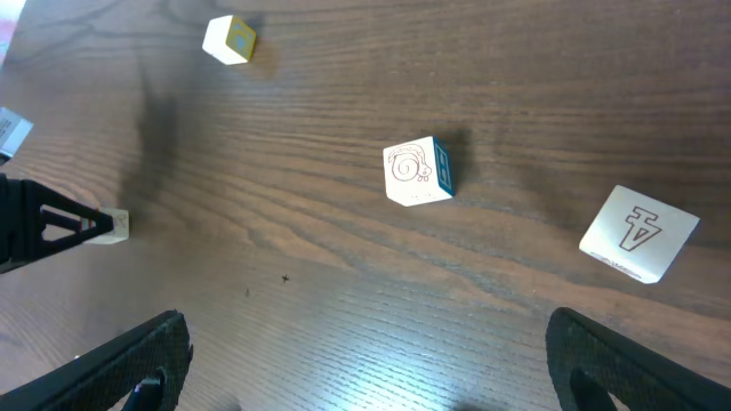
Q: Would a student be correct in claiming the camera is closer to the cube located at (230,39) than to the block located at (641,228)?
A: no
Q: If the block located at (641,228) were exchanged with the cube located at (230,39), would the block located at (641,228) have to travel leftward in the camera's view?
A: yes
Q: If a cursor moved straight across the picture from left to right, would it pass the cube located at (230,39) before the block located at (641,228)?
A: yes
